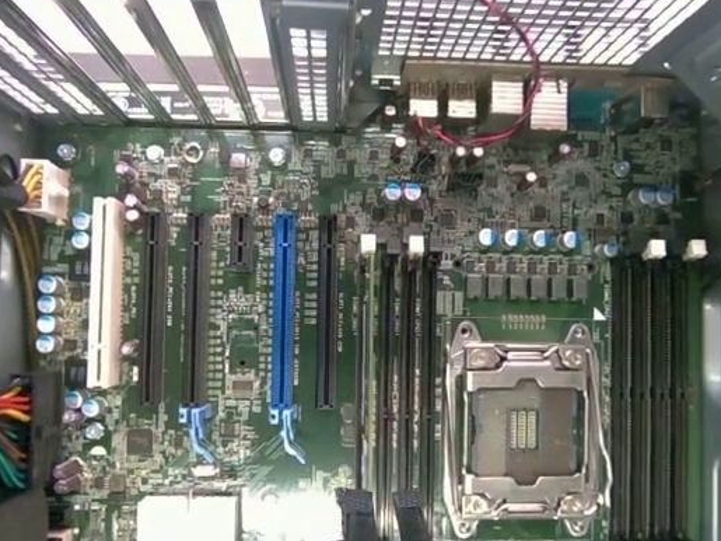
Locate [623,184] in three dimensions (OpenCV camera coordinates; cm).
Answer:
(13.3, -4.3, 28.1)

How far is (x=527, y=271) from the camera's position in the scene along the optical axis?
0.27m

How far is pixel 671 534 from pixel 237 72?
0.950 ft

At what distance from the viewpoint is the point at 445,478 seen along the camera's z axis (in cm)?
26.0

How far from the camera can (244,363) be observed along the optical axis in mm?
262

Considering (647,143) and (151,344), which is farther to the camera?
(647,143)

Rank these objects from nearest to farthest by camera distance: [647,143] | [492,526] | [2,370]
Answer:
[2,370], [492,526], [647,143]

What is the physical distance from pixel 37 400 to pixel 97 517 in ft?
0.21

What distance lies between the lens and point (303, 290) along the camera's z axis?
26.7 centimetres

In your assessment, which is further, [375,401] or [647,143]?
[647,143]

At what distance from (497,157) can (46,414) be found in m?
0.24

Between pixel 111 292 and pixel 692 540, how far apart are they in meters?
0.30

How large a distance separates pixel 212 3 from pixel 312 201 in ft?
0.38

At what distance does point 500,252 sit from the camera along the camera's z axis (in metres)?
0.27

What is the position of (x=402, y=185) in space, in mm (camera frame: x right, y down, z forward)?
(21, -41, 274)

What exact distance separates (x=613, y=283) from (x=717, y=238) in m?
0.05

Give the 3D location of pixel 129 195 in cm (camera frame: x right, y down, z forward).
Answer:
(-10.7, -3.5, 25.6)

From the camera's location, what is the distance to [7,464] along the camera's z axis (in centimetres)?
22.1

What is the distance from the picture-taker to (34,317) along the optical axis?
0.845 feet

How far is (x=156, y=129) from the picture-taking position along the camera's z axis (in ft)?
0.89

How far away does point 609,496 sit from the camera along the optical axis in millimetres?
262

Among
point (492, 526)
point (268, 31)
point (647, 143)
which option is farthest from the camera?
point (647, 143)

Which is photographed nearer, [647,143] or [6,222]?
[6,222]
